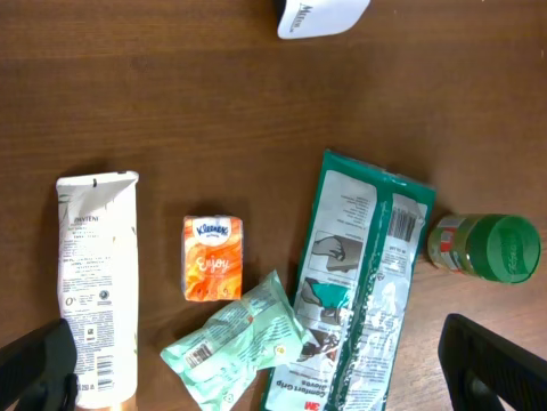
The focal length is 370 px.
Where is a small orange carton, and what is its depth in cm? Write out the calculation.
Location: (211, 233)
Edges: (212, 217), (212, 300)
Span in the image = 300 − 217 = 83 px
Physical span ≈ 7.5 cm
Distance from the camera = focal length × physical span / span in the image = 370 × 7.5 / 83 = 33.4 cm
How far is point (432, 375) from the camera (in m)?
0.42
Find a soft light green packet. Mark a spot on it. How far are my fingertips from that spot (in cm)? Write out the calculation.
Where the fingertips would meet: pixel (256, 337), depth ≈ 9.5 cm
Soft light green packet: pixel (252, 337), depth ≈ 33.1 cm
Forward = object depth − fingertip depth = 33.1 − 9.5 = 23.6 cm
Right of the fingertips ≈ -0.6 cm
Down from the fingertips ≈ 8.3 cm
Straight-line distance = √(forward² + right² + down²) = √(23.6² + (-0.6)² + 8.3²) = 25.0 cm
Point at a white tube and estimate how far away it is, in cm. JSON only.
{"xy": [97, 198], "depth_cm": 30.9}
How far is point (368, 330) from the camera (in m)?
0.38
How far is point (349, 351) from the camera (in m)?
0.37
